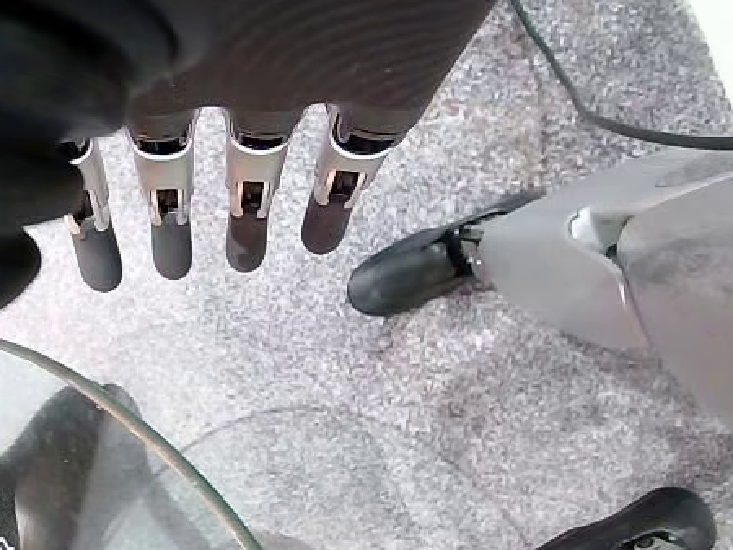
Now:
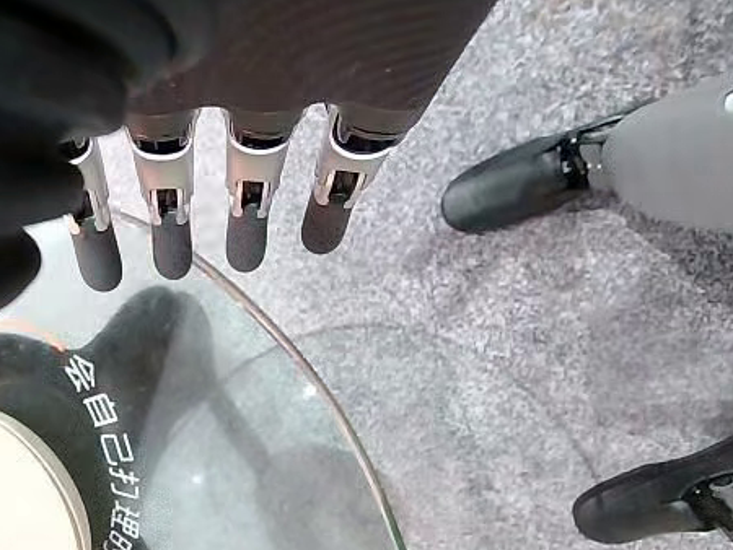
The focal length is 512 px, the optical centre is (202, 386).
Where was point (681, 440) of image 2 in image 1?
[600, 501]
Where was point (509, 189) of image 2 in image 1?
[405, 276]
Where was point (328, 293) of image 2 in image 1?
[253, 378]
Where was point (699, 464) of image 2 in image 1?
[621, 525]
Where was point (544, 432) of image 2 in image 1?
[474, 503]
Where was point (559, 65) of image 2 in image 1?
[436, 165]
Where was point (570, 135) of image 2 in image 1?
[454, 228]
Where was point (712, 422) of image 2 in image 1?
[625, 482]
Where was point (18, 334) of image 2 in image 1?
out of view
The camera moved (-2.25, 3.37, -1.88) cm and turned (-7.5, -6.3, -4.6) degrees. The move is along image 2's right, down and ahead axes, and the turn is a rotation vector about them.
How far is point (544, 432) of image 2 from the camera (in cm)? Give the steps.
In image 1: (474, 503)
Lens distortion: small
With the camera's turn undone = (474, 503) rotated by (7.5, 6.3, 4.6) degrees = (535, 464)
Parallax in y = 464 − 432 = 32 px
Pixels from centre = 464 − 386 = 78 px
Depth = (focal length × move down − pixels from centre × move ahead) / parallax = (512 × 3.37 − 78 × (-1.88)) / 32 = (1725.44 − (-146.64)) / 32 = 1872.08 / 32 = 58.5 cm
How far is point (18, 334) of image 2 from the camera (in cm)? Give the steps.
In image 1: out of view, so can't triangulate
Depth by eye ≈ 36.3 cm
